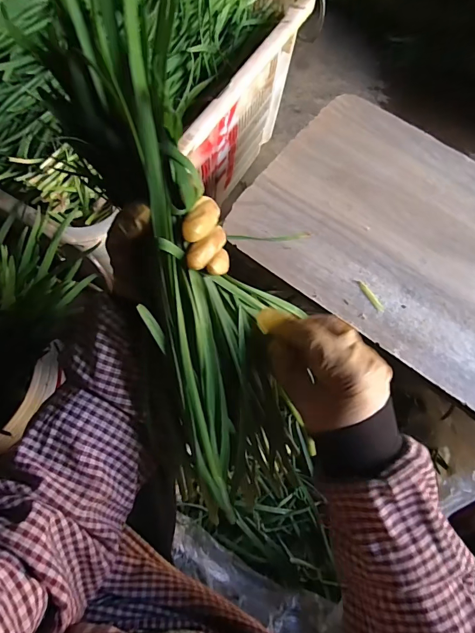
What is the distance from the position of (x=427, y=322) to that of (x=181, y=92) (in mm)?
551

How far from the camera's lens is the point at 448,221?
60.3 centimetres

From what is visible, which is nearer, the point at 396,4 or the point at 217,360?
the point at 217,360

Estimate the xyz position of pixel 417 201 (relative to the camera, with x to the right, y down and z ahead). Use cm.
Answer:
(29.4, -18.9, 61.6)

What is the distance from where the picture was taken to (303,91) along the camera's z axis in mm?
1116

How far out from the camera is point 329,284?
0.565m

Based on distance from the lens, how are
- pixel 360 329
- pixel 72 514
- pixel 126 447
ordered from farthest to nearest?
1. pixel 360 329
2. pixel 126 447
3. pixel 72 514

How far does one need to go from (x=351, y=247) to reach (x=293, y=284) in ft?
0.381

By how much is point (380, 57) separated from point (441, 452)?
116.5 centimetres

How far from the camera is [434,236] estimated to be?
23.48 inches

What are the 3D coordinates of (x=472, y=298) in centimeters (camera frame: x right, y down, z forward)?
(34.8, -2.8, 56.3)

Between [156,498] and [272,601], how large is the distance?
0.810 ft

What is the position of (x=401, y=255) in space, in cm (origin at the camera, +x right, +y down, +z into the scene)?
(25.5, -9.5, 58.6)

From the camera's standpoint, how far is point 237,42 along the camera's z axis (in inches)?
27.37

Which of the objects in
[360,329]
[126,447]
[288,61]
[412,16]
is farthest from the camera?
[412,16]

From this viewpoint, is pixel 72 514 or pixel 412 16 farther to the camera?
pixel 412 16

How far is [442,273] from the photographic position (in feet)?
1.887

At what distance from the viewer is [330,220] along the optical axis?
602 mm

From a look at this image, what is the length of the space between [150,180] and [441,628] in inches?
13.87

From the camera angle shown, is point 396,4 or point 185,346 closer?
point 185,346

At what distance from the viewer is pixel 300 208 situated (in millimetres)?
609

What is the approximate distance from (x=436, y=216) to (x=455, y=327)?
0.187m

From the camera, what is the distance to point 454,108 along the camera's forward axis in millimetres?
1158
